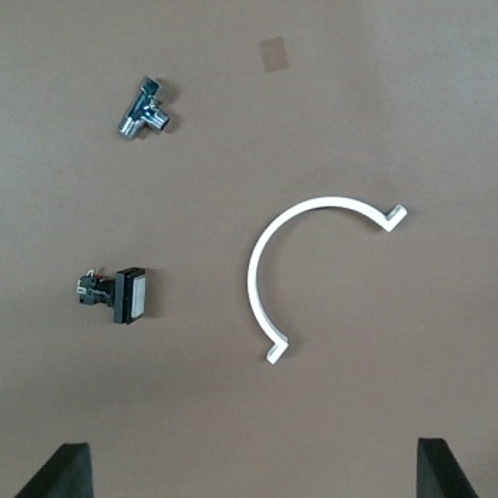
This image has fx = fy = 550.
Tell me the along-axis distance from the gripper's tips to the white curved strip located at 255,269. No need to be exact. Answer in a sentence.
Along the gripper's pointing direction, the white curved strip located at 255,269 lies ahead of the fingertips by 37 centimeters.
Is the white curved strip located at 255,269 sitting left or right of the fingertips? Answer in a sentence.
Horizontally, the white curved strip located at 255,269 is offset from the gripper to the left.
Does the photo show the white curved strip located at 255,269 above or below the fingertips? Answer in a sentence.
In the photo, the white curved strip located at 255,269 is above the fingertips.
